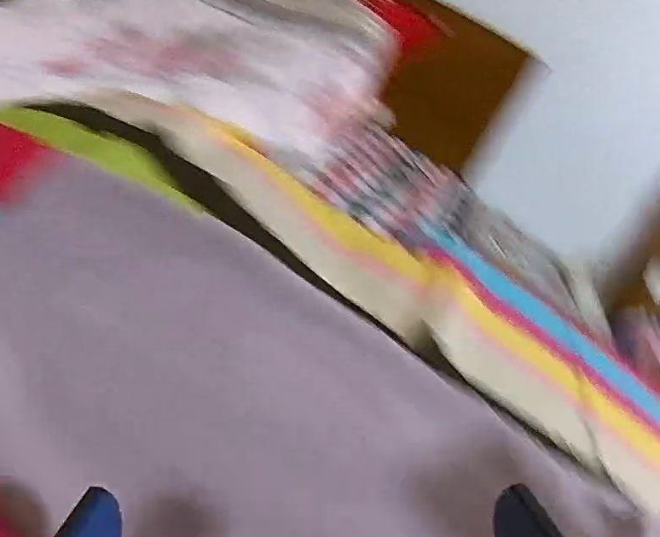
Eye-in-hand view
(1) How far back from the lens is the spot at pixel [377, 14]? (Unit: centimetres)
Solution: ~121.7 centimetres
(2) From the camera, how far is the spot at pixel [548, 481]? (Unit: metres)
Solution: ~0.265 metres
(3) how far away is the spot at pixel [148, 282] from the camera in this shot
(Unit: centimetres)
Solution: ~24.8 centimetres
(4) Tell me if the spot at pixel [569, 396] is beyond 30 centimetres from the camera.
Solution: yes
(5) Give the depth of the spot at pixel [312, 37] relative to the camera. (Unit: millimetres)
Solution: ~1118 millimetres
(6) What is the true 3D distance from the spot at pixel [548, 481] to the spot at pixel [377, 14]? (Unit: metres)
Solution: ~1.220 metres
